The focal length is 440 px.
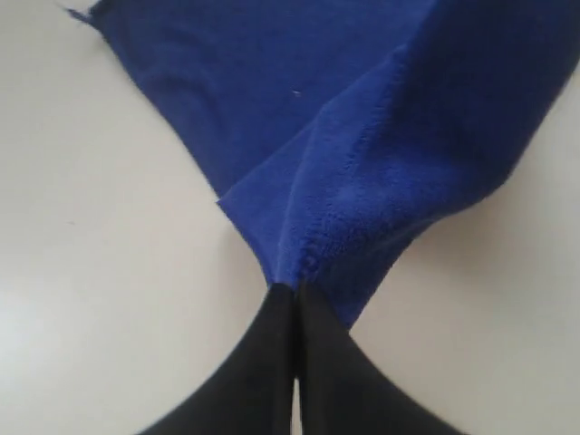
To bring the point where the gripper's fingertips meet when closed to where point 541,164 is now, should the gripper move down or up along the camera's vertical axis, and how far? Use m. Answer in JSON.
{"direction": "up", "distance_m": 0.056}

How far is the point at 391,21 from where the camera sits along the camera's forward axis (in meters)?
0.364

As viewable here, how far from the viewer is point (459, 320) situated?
30.8 centimetres

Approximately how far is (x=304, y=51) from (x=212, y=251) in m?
0.181

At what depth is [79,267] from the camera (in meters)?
0.360

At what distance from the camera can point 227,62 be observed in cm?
38.4

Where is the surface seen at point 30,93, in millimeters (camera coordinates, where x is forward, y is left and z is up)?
(418, 239, 96)

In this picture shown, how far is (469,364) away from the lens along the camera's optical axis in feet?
0.975

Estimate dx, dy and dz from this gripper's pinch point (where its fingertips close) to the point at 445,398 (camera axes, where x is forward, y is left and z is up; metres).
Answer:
(0.174, -0.101, -0.099)

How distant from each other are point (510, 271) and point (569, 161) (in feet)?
0.307

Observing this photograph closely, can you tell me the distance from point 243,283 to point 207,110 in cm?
14.7

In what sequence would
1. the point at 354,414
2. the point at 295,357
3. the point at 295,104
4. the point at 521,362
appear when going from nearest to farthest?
the point at 354,414
the point at 295,357
the point at 521,362
the point at 295,104

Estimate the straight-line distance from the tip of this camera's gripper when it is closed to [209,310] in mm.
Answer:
231

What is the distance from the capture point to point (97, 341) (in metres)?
0.339

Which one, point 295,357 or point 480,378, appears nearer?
point 295,357

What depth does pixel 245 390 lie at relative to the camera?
70 mm

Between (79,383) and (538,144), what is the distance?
1.250 ft

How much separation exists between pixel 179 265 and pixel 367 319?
0.486 feet

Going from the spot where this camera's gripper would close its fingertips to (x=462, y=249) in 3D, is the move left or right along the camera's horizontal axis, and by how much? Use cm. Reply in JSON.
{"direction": "right", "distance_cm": 12.3}

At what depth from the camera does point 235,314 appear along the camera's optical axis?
332 millimetres

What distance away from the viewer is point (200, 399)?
0.068 metres

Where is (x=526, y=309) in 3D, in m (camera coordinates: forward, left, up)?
(0.302, -0.159, -0.075)

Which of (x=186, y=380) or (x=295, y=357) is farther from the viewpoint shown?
(x=186, y=380)

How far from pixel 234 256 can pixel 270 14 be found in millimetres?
209

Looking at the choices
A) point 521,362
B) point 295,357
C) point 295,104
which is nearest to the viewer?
point 295,357

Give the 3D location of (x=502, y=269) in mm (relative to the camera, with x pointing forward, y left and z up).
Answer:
(313, -149, -50)
